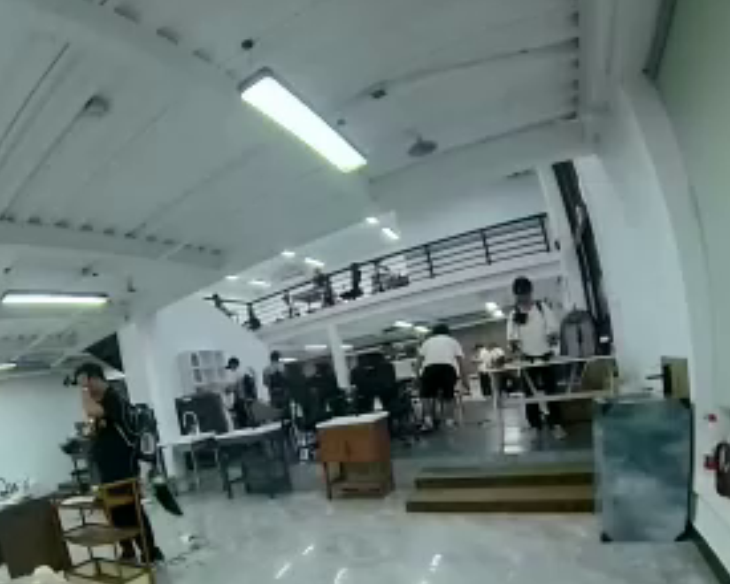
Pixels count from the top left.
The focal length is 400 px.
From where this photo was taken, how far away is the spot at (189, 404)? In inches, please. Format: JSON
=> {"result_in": 181}
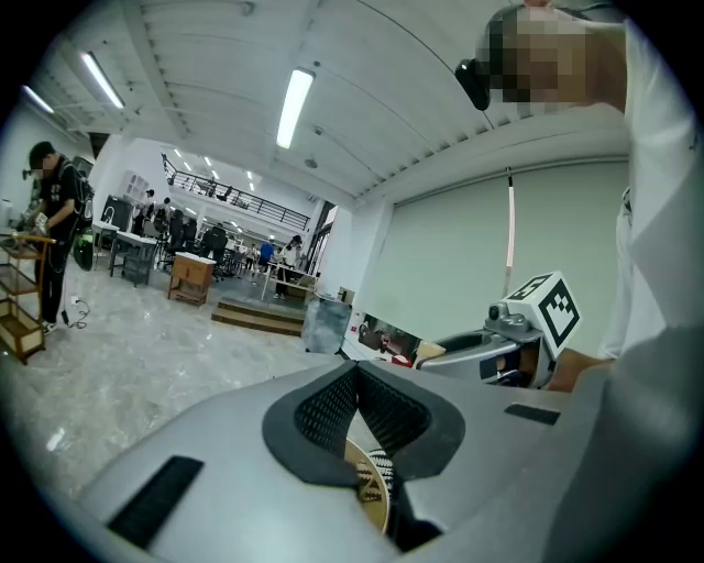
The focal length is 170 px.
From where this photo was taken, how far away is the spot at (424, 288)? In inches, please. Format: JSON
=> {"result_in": 69}
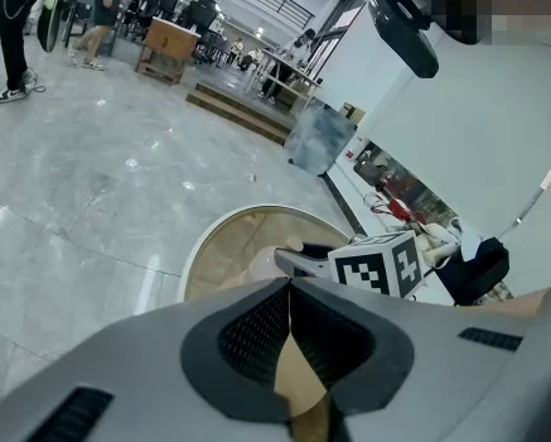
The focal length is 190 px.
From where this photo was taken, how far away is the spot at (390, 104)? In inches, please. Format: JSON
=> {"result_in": 68}
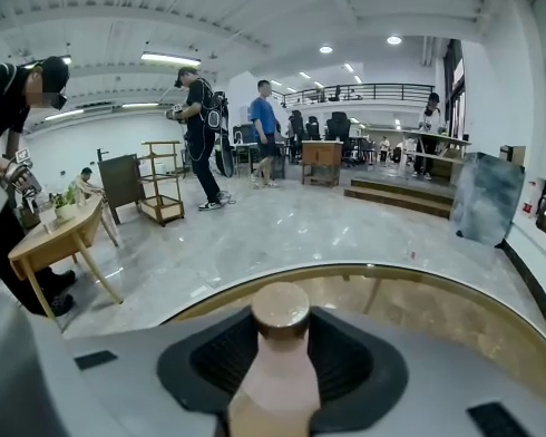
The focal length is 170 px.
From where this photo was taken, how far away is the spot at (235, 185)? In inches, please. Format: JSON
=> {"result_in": 119}
